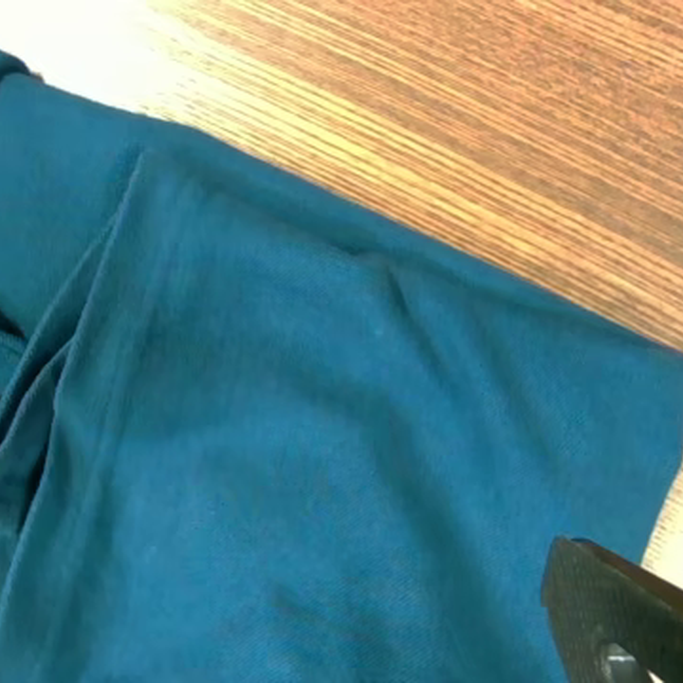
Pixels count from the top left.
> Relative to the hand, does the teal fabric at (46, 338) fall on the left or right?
Left.
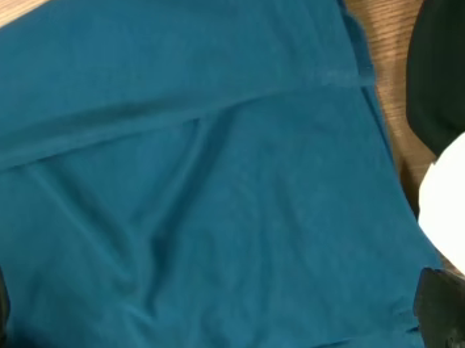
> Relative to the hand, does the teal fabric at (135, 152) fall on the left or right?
Left.
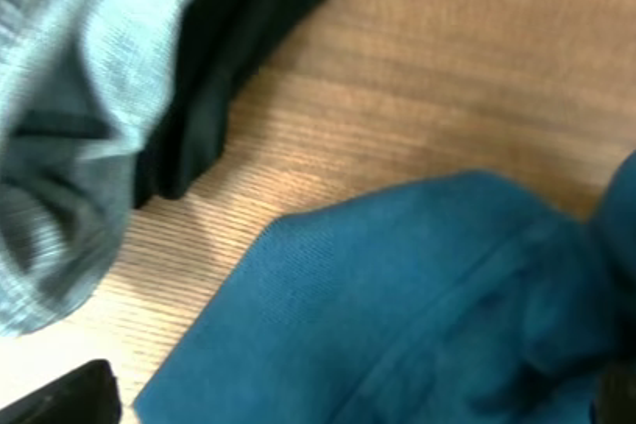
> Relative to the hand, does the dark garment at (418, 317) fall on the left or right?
Right.
